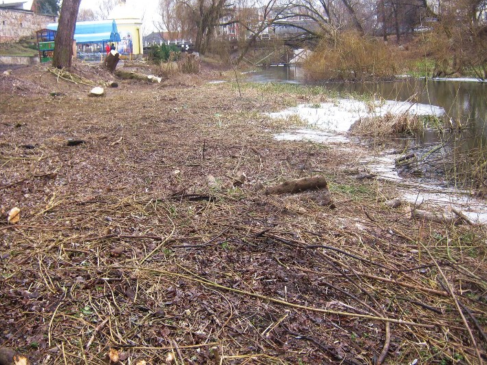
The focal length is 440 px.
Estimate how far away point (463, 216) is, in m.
3.611
